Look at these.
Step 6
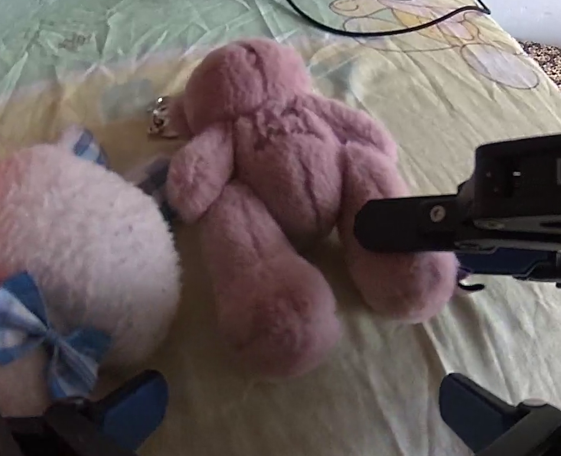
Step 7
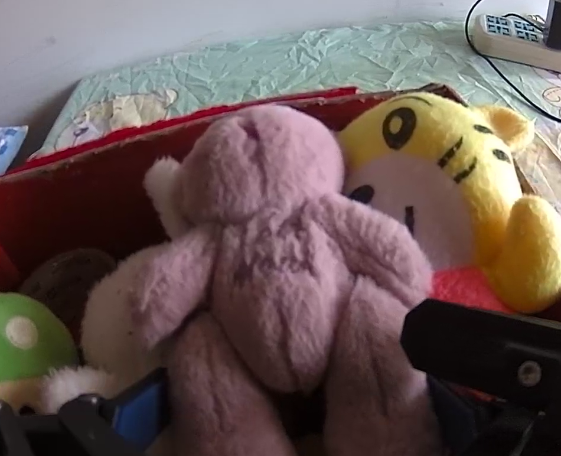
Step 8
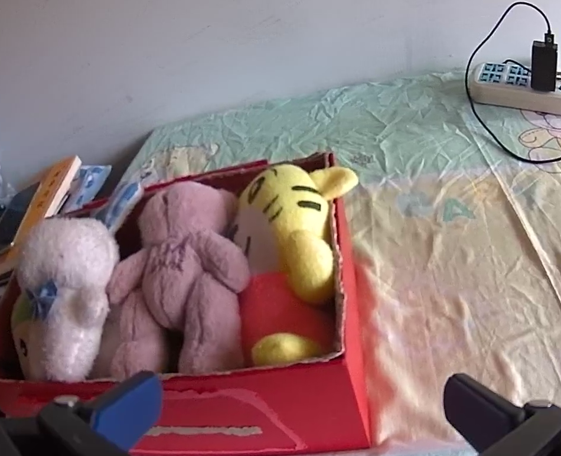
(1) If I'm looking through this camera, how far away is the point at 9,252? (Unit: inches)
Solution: 23.0
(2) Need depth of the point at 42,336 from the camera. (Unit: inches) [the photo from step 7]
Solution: 6.3
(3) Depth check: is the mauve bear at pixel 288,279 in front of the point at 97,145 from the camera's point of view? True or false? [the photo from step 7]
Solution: true
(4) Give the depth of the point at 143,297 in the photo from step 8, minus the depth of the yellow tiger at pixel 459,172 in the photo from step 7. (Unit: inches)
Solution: 5.0
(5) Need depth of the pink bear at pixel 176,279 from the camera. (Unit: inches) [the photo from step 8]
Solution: 10.5
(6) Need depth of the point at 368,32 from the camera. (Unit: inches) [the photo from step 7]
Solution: 22.6
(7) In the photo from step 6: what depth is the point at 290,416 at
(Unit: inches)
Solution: 5.7
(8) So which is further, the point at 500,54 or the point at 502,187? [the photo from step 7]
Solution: point at 500,54
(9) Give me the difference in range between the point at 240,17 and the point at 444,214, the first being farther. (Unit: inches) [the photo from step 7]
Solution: 16.6
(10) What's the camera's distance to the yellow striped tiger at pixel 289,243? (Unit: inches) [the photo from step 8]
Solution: 10.0
